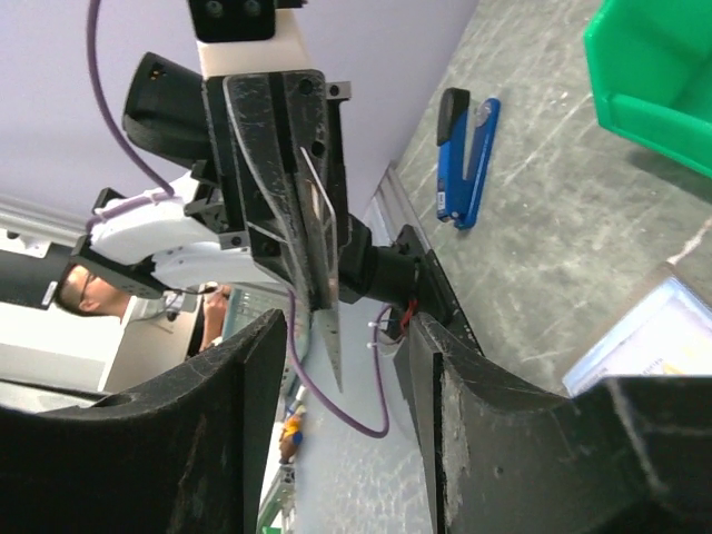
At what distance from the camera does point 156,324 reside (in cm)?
102.1

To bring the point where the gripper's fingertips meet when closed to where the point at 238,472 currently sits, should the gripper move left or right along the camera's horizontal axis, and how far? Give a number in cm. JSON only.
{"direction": "left", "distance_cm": 1.9}

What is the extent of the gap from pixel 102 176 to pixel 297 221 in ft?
2.189

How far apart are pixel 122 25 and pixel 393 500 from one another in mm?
685

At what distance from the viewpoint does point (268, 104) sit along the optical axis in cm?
21.6

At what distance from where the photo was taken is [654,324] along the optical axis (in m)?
0.240

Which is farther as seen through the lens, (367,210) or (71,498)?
(367,210)

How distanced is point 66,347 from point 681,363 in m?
3.037

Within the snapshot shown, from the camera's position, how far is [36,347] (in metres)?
2.511

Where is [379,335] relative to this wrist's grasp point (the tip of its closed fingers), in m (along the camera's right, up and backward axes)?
(0.024, -0.081, -0.450)

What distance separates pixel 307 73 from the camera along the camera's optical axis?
0.220 m

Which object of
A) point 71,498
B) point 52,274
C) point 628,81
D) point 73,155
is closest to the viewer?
point 71,498

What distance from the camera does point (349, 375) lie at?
0.667 metres

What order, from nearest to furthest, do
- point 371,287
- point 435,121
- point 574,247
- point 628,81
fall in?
point 628,81, point 574,247, point 371,287, point 435,121

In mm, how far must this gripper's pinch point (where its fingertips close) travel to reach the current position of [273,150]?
106

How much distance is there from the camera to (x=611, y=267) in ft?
0.950

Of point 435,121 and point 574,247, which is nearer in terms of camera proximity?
point 574,247

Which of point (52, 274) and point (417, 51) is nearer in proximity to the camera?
point (417, 51)

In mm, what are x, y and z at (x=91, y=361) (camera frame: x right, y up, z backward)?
(-1631, -581, -2593)

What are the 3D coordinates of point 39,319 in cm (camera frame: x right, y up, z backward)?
(-182.9, -31.5, -243.5)

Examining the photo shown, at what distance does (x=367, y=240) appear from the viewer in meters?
0.499

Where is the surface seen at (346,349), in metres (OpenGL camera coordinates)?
(-0.029, -0.139, -0.709)

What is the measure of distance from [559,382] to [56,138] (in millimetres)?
769

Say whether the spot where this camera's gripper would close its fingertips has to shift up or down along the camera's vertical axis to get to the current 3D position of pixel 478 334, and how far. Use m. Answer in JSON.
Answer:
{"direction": "down", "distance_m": 0.048}

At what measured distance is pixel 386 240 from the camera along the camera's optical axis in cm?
67.8

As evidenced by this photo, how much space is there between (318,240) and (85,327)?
280.2 centimetres

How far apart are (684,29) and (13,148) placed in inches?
33.52
